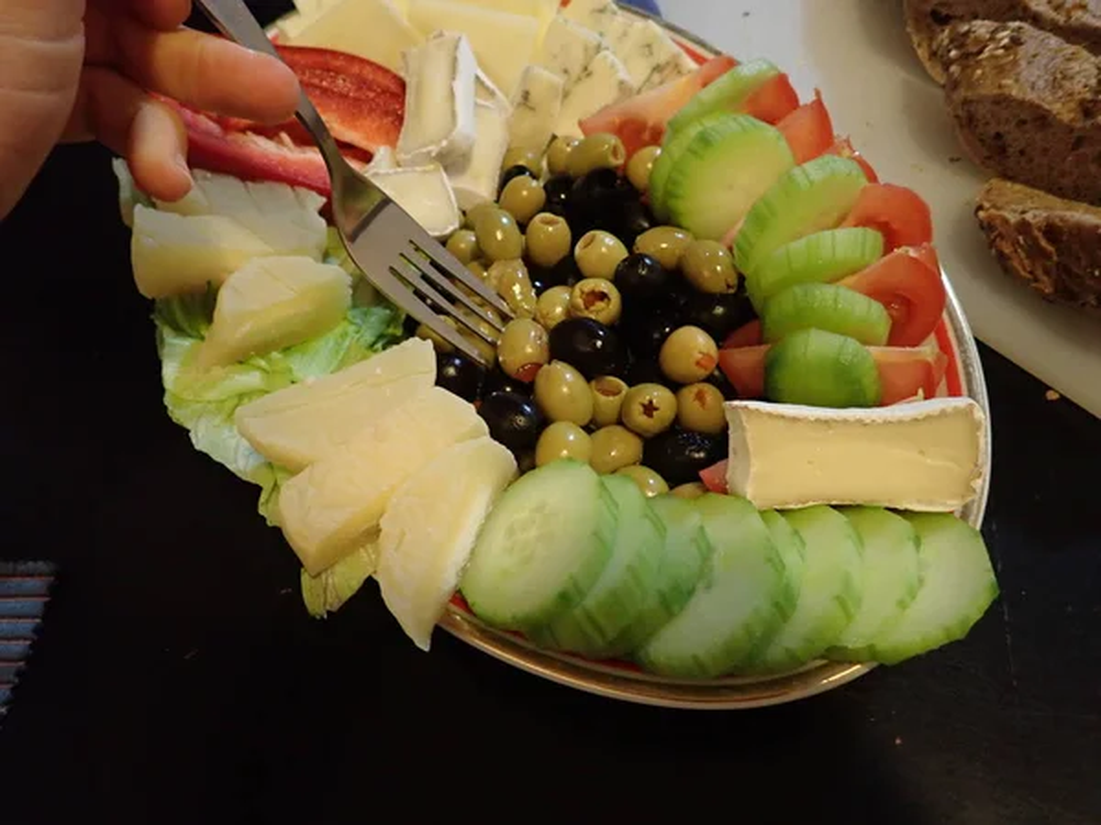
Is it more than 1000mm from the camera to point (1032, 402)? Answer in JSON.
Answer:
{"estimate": false}
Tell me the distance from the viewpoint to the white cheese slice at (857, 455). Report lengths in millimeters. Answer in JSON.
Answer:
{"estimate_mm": 370}
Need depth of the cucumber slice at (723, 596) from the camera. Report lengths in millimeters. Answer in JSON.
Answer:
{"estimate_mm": 343}
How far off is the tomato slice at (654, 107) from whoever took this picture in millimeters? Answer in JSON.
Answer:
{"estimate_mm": 465}
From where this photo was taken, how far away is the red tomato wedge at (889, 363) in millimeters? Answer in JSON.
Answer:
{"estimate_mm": 390}
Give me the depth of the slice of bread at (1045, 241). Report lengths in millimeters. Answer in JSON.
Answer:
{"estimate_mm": 450}
